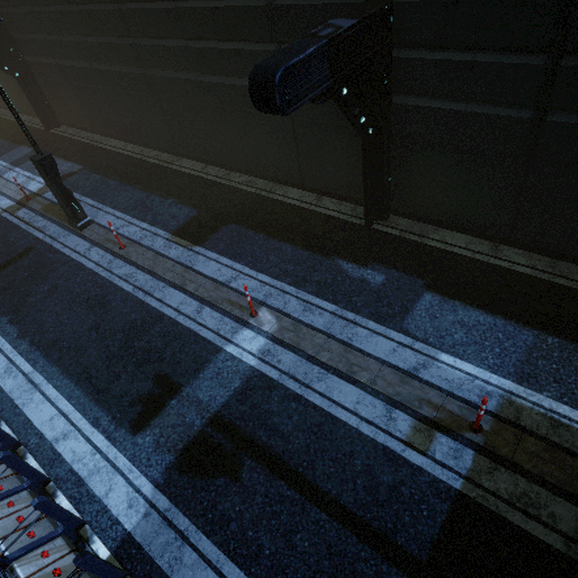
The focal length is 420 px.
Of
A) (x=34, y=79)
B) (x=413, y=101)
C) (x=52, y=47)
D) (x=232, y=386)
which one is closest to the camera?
(x=232, y=386)

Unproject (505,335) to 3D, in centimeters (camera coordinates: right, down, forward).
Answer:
(416, 90, 818)

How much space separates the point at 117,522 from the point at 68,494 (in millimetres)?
1165

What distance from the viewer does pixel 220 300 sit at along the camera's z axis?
10.1 metres

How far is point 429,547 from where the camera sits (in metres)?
5.93

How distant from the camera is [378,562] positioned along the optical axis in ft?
19.3

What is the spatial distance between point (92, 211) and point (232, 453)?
414 inches

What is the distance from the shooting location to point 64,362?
373 inches

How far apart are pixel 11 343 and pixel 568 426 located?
39.0ft

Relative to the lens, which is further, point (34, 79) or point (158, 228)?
point (34, 79)

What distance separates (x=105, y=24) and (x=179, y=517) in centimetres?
1471

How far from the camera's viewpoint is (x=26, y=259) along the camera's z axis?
12721 millimetres

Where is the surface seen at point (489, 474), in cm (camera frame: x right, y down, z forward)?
(307, 284, 649)

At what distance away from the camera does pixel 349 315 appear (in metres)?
9.13

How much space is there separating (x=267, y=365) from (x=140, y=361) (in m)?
2.90

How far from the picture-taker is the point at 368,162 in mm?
9790

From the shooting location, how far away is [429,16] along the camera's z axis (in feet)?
25.4

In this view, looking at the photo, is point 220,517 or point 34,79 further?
point 34,79

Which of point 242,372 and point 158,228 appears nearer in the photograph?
point 242,372

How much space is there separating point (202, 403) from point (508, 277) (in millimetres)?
6980

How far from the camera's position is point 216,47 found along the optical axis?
11310 mm

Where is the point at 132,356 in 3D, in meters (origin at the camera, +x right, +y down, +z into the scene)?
(-3.51, 1.52, 9.28)

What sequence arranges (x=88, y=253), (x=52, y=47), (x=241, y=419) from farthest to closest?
(x=52, y=47), (x=88, y=253), (x=241, y=419)
